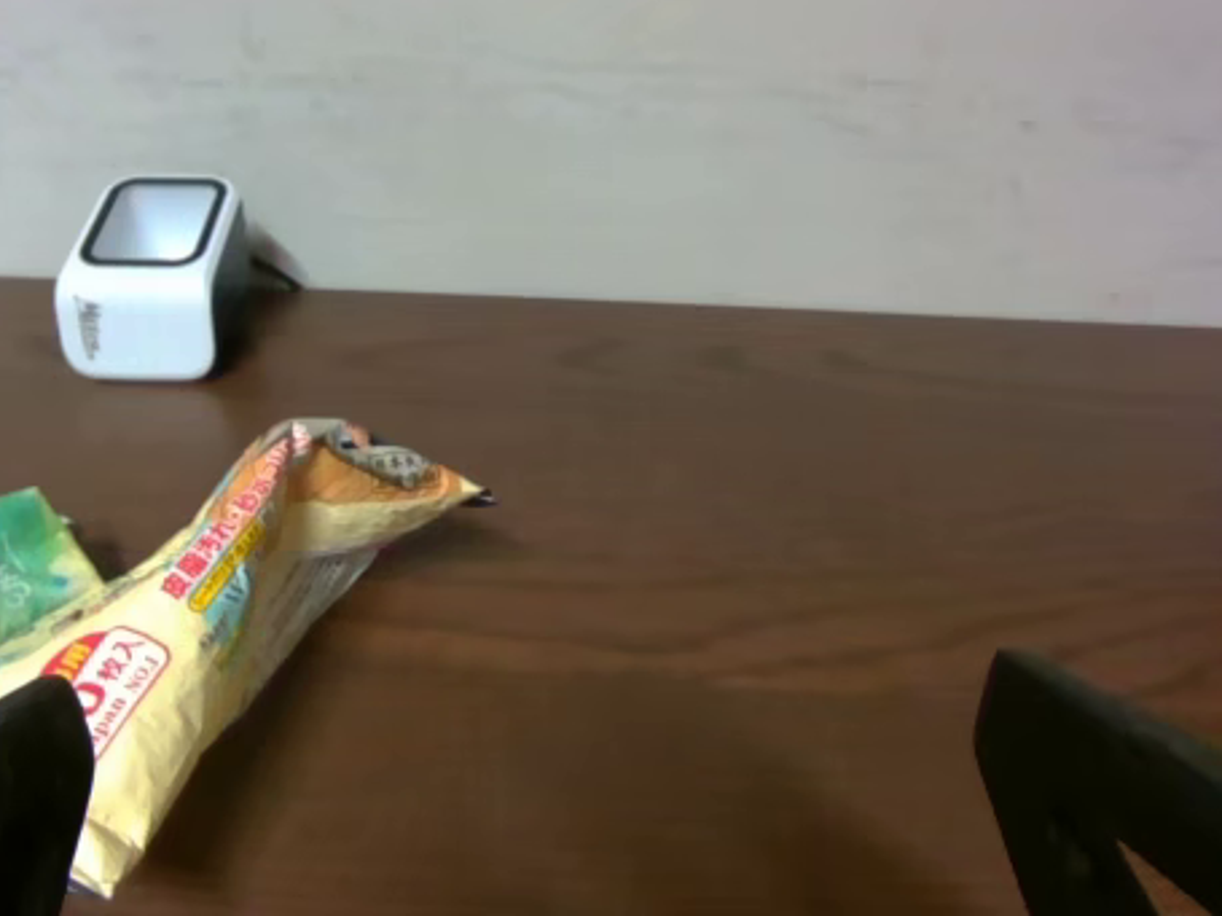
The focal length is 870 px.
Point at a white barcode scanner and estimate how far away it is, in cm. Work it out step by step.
Pixel: (157, 267)
Opposite edges: (57, 279), (245, 279)
Span in the image = 245 - 57 = 188 px
Physical span ~ 10.3 cm
Distance from the camera = focal length * physical span / span in the image = 870 * 10.3 / 188 = 47.7 cm
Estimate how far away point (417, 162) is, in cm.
57.0
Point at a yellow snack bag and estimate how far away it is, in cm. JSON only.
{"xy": [167, 651], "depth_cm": 23.3}
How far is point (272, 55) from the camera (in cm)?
54.2
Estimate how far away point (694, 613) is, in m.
0.345
